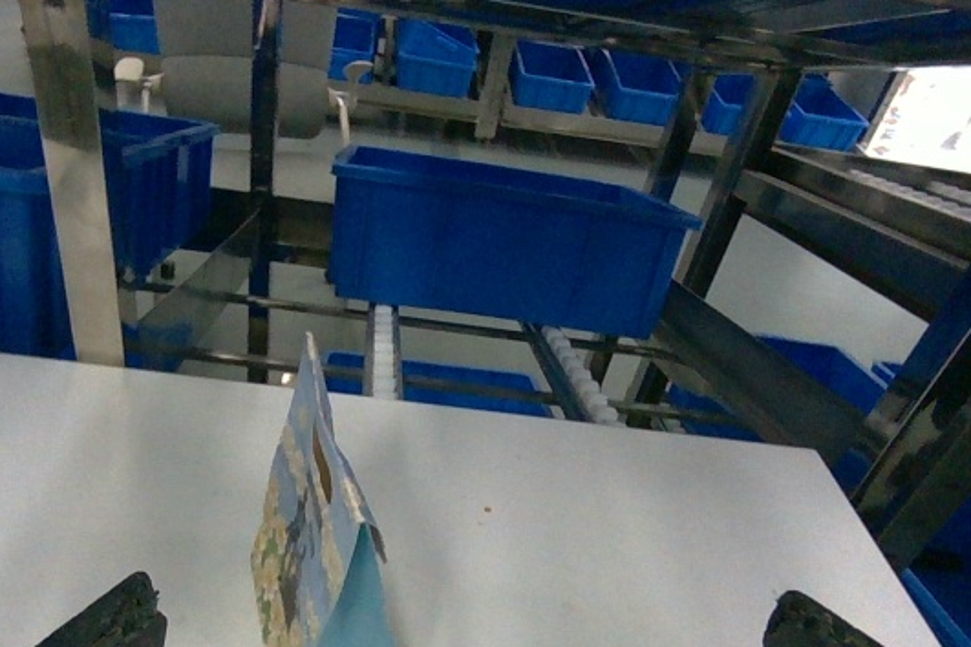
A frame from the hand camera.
Query: In which lateral direction, left or right, does the bag sit relative to the gripper?
Result: Left
Query: Compute the distance along the gripper's forward axis from the finger tips to the bag. In cm, please.
Result: 16.3 cm
